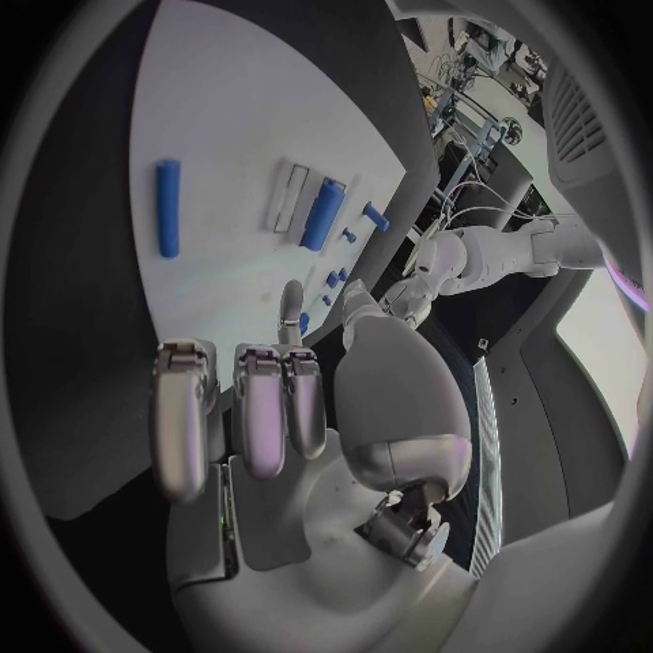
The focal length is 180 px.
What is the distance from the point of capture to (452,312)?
7.786ft

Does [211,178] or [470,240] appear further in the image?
[470,240]

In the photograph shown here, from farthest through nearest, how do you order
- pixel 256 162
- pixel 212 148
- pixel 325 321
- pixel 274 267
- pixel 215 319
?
pixel 325 321, pixel 274 267, pixel 215 319, pixel 256 162, pixel 212 148

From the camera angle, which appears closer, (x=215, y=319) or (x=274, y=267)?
(x=215, y=319)

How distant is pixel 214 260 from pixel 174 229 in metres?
0.054

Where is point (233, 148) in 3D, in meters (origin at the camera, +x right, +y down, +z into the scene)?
(-0.058, -0.094, 0.092)

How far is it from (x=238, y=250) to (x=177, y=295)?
6.3 cm

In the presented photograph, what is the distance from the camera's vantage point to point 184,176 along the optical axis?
0.259 ft

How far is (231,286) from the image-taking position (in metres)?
0.171

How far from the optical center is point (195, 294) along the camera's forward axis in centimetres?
14.0

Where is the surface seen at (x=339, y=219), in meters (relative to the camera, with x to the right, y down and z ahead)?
(0.024, -0.114, 0.231)

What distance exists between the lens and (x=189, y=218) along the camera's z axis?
9.9 cm

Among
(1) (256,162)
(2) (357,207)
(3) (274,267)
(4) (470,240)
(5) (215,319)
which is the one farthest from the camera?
(4) (470,240)

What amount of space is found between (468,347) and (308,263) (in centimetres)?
329.4

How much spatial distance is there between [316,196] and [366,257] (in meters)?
0.318

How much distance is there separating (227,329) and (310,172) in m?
0.166

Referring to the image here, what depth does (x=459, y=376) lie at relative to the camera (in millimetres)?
2011

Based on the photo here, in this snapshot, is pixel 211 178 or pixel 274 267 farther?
pixel 274 267

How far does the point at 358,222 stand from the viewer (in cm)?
27.9

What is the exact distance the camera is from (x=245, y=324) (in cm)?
22.7

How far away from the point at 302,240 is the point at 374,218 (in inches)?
5.33

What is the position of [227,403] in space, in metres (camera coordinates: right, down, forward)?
(-0.195, 0.131, 0.341)

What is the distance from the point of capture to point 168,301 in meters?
0.120
